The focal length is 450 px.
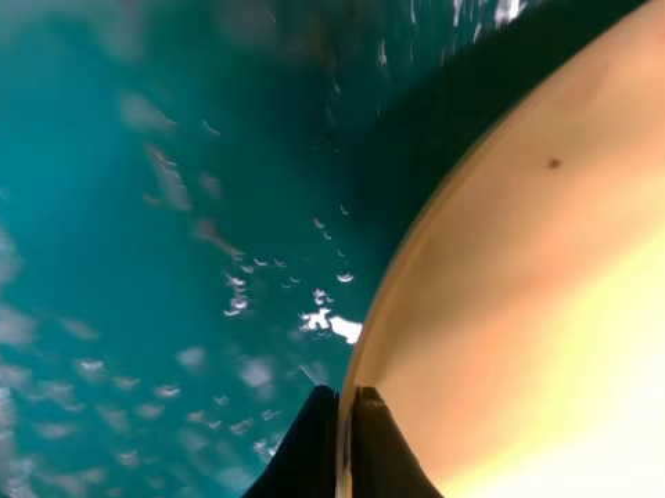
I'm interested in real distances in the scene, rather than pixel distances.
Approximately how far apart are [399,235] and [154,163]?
6.9 cm

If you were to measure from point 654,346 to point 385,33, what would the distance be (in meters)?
0.103

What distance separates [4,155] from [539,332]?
0.150 meters

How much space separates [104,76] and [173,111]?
19 mm

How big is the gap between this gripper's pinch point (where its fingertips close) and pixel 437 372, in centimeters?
2.7

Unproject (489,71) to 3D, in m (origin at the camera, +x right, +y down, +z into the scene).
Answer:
(0.037, -0.041, 0.103)

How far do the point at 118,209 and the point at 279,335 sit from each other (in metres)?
0.060

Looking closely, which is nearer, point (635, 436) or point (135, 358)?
point (635, 436)

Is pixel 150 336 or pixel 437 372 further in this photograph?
pixel 150 336

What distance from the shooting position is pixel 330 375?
0.482ft

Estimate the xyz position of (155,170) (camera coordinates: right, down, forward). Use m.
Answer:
(-0.048, -0.021, 0.123)

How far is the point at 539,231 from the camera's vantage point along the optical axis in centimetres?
10.1

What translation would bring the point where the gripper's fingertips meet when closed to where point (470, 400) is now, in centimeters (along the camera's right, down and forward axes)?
(3.3, 0.3, 1.5)

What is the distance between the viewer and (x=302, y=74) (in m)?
0.108

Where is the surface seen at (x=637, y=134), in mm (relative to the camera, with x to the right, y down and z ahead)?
(67, -25, 95)

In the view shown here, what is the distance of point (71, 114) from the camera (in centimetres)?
11.9

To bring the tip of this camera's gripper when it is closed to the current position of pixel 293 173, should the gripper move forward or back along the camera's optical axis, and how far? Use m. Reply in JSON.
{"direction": "forward", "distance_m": 0.024}

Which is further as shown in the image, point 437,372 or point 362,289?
point 362,289

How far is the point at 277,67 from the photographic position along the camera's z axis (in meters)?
0.108

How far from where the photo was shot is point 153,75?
11.2 centimetres

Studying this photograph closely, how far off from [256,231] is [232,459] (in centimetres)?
9.5

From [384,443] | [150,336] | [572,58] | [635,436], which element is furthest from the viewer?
[150,336]

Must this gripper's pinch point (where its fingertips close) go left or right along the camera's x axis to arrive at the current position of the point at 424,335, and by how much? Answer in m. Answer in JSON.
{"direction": "right", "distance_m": 0.020}

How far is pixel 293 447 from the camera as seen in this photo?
67 mm

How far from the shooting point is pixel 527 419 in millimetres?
114

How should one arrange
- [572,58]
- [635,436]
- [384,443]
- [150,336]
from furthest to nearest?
[150,336] > [635,436] > [572,58] > [384,443]

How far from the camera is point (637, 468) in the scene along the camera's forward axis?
0.407ft
